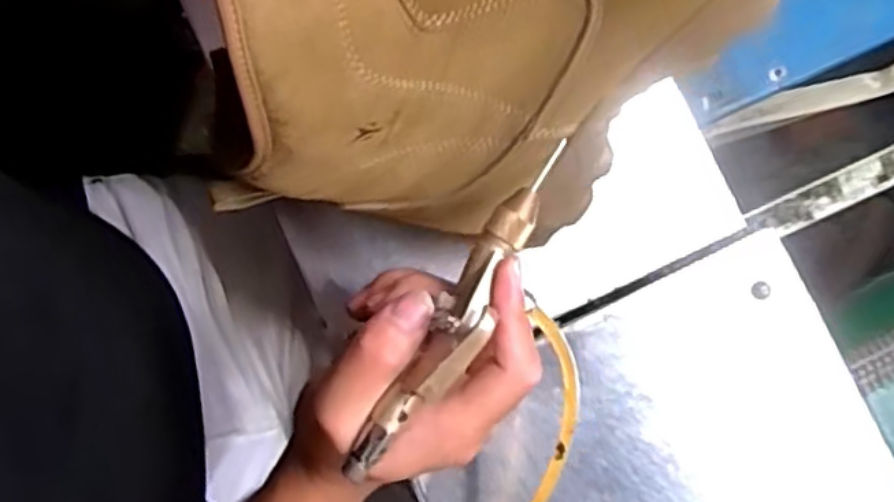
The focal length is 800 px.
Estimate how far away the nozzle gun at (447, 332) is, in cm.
30.7
